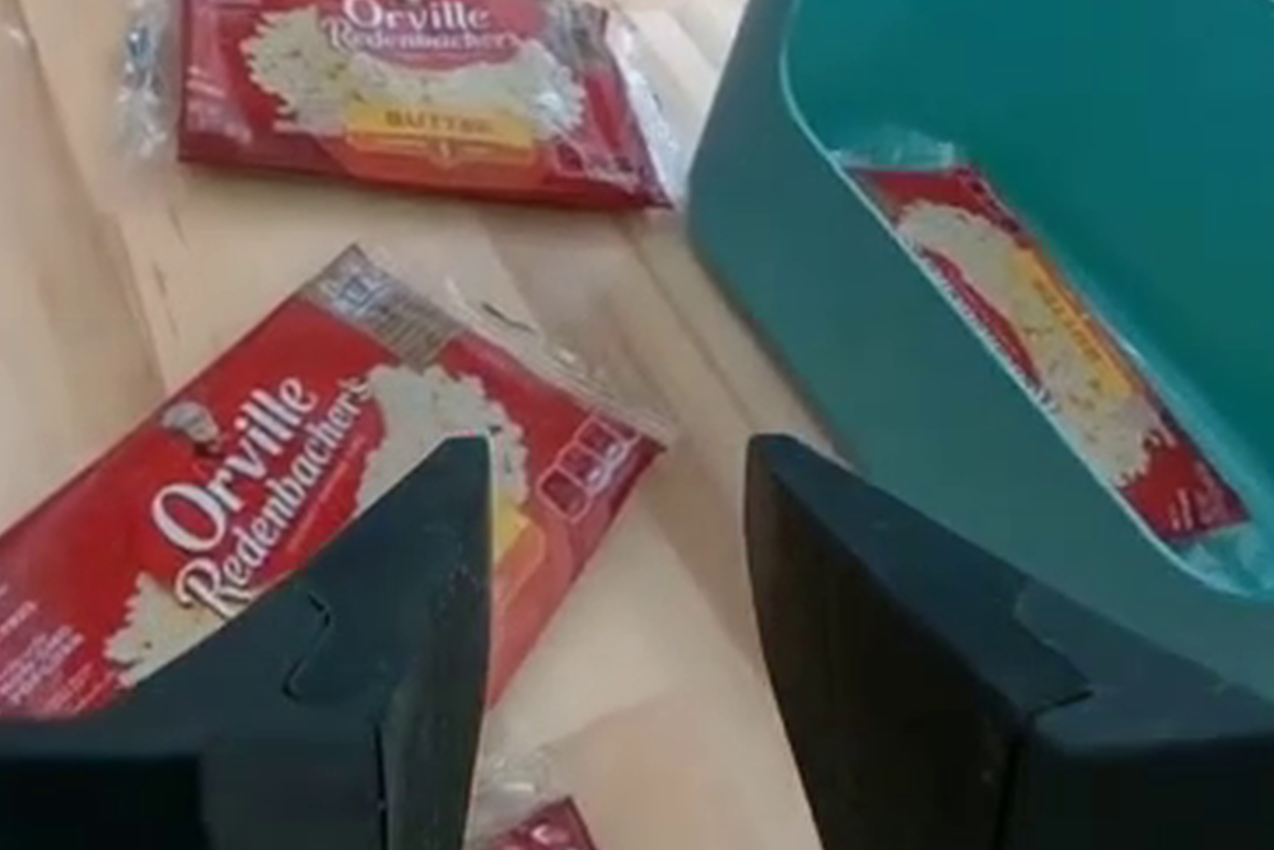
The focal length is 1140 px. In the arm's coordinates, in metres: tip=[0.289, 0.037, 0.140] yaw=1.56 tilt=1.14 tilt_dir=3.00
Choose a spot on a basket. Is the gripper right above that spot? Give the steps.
Basket: at (1163, 243)
Where the gripper would land: below the picture
Offset right in the picture ≈ 0.259 m
Offset up in the picture ≈ 0.224 m
Picture right, in the arm's axes = (cos(yaw), sin(yaw)) = (cos(1.56), sin(1.56)) = (0.011, 1.000)
Picture up, in the arm's axes = (-sin(yaw), cos(yaw)) = (-1.000, 0.011)
Move = offset right × picture right + offset up × picture up = 0.259 × (0.011, 1.000) + 0.224 × (-1.000, 0.011) = (-0.221, 0.261) m
New position = tip + move = (0.289, 0.037) + (-0.221, 0.261) = (0.068, 0.298) m
Distance to move = √((-0.221)² + 0.261²) = 0.342 m
Lined up (within 0.02 m)? 0.342 ≥ 0.02, so no
